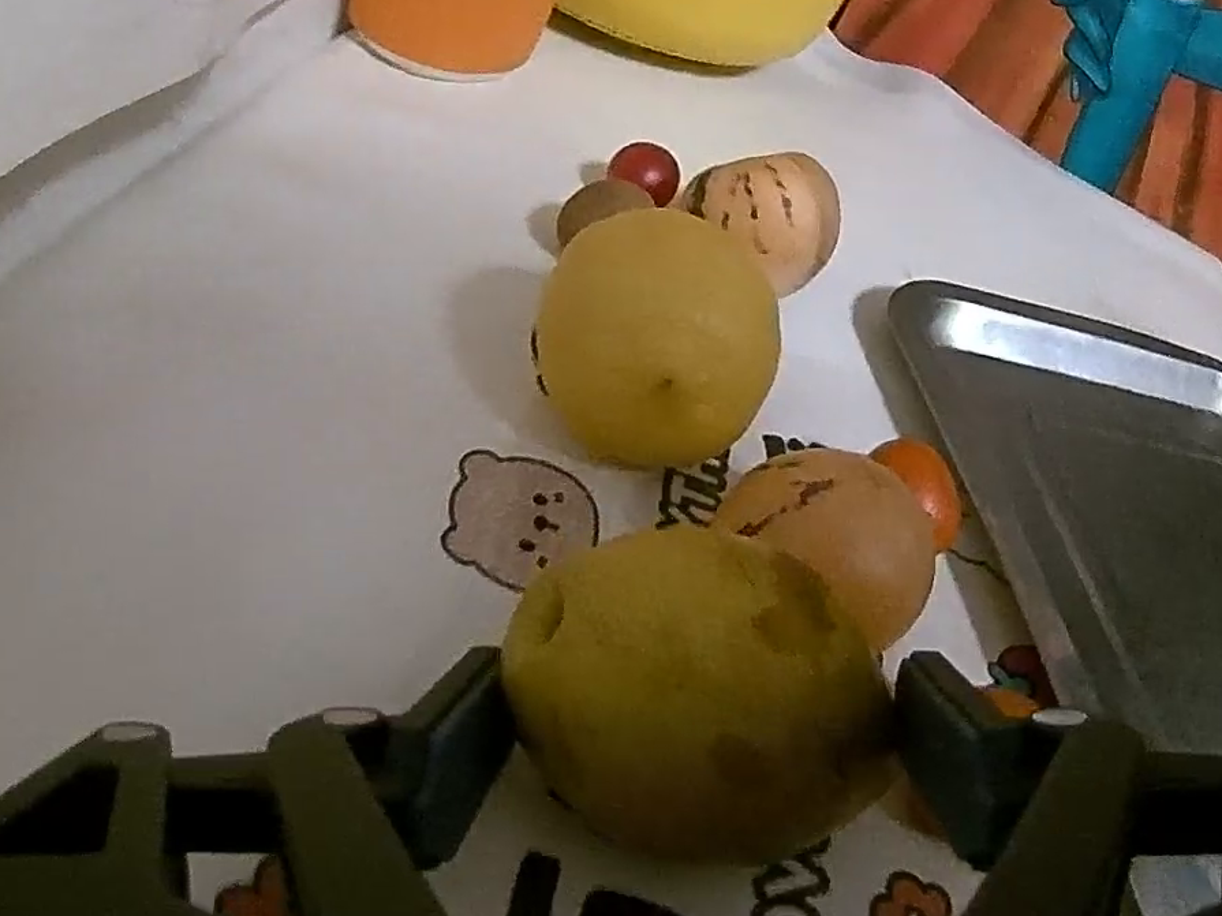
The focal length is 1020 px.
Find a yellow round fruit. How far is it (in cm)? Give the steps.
Location: (661, 314)
Opposite edges: (658, 209), (658, 466)
Size in the image = 466 - 209 = 257 px
True size: about 5.5 cm
Depth = focal length * true size / size in the image = 1020 * 5.5 / 257 = 21.8 cm
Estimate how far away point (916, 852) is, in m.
0.180
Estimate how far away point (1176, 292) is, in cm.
51.4
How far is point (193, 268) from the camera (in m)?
0.222
